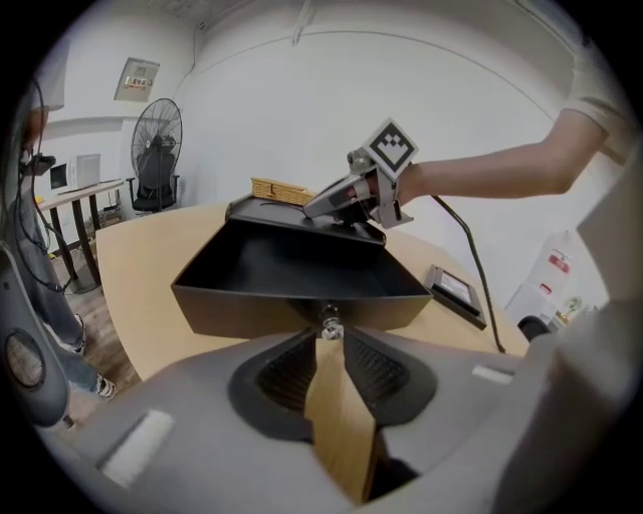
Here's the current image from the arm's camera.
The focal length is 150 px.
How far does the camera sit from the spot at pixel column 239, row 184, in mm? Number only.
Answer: 1119
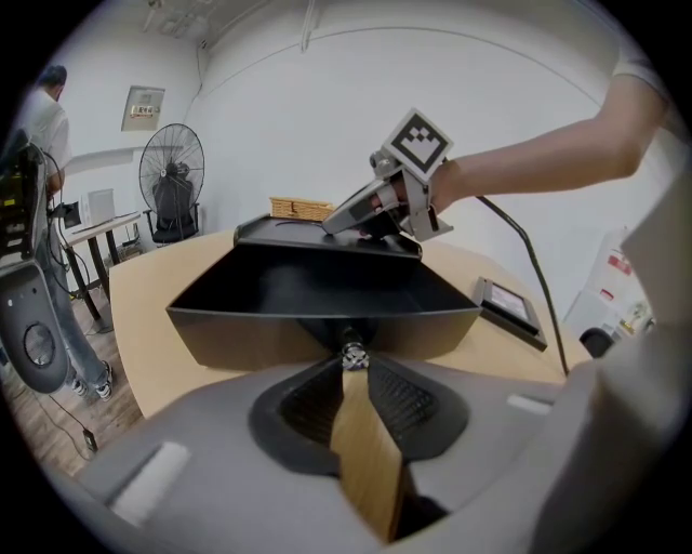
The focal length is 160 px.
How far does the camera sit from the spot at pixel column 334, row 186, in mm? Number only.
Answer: 907
